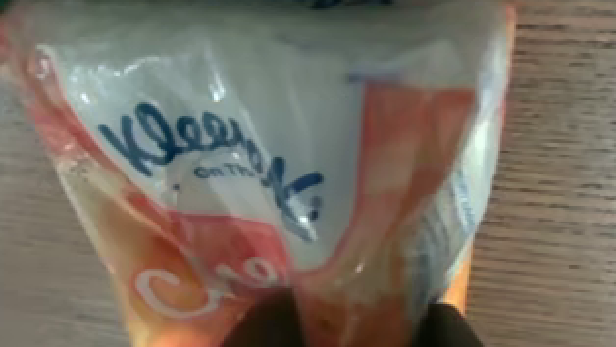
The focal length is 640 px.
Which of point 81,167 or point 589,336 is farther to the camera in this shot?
point 589,336

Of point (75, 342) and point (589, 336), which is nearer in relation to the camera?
point (589, 336)

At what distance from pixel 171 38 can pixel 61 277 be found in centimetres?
8.6

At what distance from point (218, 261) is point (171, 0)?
1.30 inches

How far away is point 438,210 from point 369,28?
23 mm

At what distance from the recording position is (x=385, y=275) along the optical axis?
0.075 metres

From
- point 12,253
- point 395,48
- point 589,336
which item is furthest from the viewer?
point 12,253

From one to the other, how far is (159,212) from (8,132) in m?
0.046

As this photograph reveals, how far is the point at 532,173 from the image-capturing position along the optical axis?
0.284 feet

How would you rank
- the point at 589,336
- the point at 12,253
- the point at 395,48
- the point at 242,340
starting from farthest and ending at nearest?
1. the point at 12,253
2. the point at 589,336
3. the point at 242,340
4. the point at 395,48

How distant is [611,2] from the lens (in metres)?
0.068

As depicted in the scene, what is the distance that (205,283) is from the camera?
0.280ft

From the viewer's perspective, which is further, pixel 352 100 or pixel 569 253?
pixel 569 253

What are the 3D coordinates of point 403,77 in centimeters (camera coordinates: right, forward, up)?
(0.9, 6.0, 0.9)

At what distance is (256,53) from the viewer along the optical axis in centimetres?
6.2

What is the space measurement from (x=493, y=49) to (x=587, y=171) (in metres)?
0.031

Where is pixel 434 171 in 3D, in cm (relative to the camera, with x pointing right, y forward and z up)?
(1.3, 6.7, 0.0)

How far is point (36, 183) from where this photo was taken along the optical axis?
0.383 feet

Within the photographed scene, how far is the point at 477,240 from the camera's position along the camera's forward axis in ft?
0.319

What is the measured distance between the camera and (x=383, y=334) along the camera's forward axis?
8.0 centimetres

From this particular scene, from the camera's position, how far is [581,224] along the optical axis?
3.55 inches

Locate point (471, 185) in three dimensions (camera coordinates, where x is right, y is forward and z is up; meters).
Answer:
(0.019, 0.073, -0.001)
